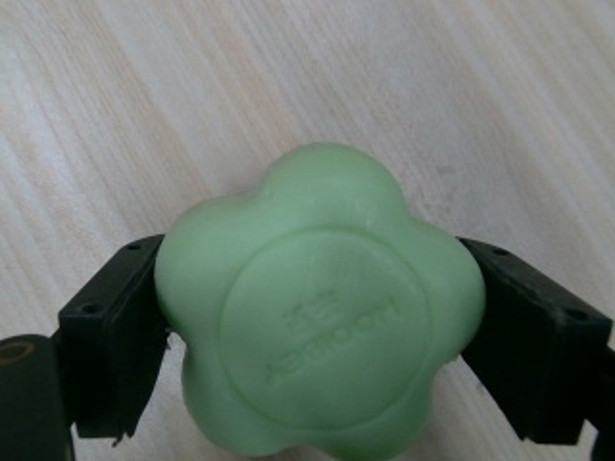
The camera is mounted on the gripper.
(1) How much distance separates the camera from the pale green flower-shaped soap at (318, 310)?
Solution: 6.5cm
(2) Camera-to-pixel (435, 156) range?
Solution: 12.1cm
